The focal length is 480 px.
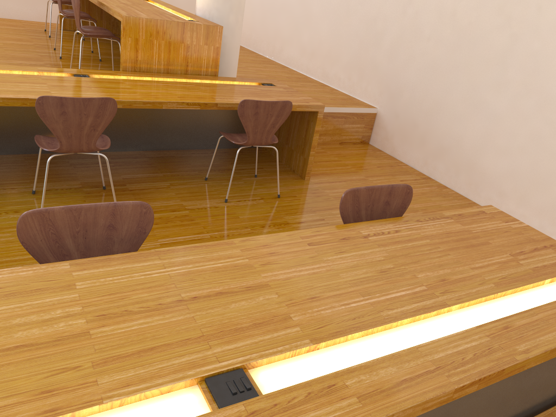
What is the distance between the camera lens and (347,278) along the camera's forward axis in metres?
1.48

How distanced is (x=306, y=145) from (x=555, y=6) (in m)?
1.95

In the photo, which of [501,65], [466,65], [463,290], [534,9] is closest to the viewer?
[463,290]

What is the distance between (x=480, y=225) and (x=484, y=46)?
2.35 m

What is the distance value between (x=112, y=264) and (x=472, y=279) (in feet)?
3.73

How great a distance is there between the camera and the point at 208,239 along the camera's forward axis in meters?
2.74

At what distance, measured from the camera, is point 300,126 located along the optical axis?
378 centimetres

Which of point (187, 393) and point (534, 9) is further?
point (534, 9)

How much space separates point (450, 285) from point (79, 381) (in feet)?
3.66

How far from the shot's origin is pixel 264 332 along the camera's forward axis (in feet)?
3.92

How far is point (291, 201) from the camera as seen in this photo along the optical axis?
11.1 feet

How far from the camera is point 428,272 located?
1591 millimetres

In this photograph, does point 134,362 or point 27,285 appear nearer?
point 134,362

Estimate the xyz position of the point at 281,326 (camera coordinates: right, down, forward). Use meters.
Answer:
(0.01, 0.30, 1.22)

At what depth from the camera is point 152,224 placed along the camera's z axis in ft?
5.10

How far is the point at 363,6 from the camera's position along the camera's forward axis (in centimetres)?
491

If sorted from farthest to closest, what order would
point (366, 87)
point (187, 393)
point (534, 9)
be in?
point (366, 87), point (534, 9), point (187, 393)

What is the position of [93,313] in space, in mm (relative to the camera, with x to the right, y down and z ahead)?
(-444, 251, 1157)

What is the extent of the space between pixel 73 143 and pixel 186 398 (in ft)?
6.31

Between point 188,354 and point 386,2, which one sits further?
point 386,2

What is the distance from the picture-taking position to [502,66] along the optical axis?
12.0ft

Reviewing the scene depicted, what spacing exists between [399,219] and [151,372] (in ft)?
4.03

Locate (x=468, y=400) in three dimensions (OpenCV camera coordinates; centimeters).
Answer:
(49, 49, 123)
